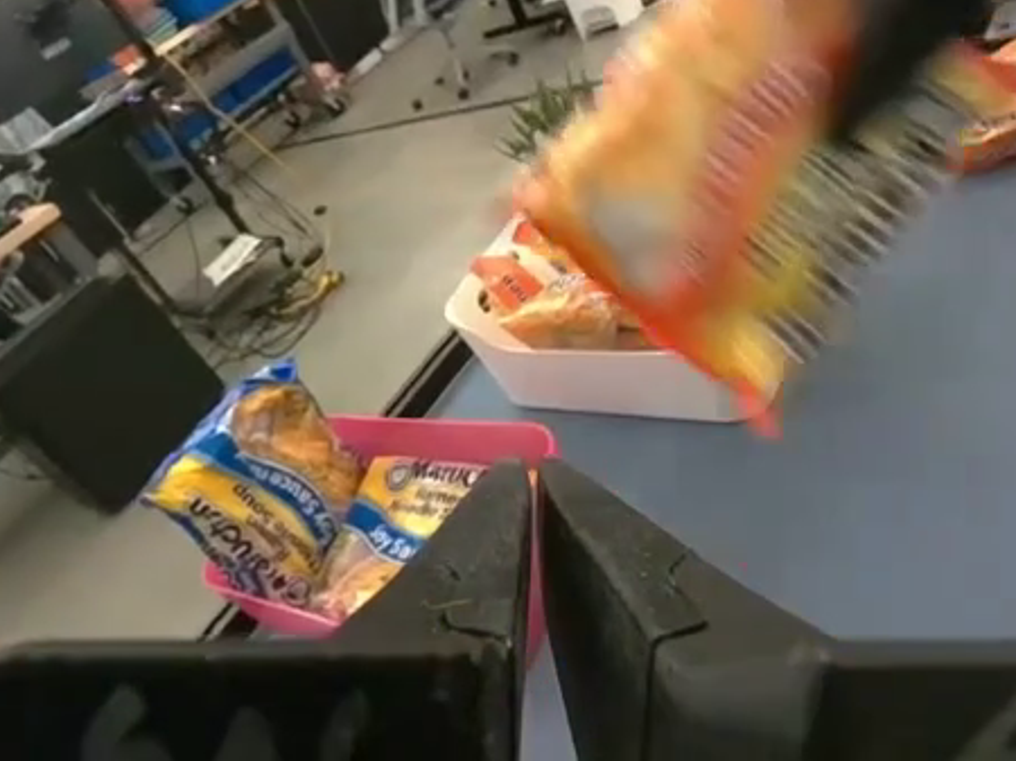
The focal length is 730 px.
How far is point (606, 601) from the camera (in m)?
0.070
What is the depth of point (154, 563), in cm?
207.6
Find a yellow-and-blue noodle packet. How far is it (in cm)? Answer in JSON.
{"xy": [256, 486], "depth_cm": 40.3}
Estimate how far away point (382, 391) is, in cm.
221.8
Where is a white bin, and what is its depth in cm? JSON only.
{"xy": [642, 385], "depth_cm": 40.6}
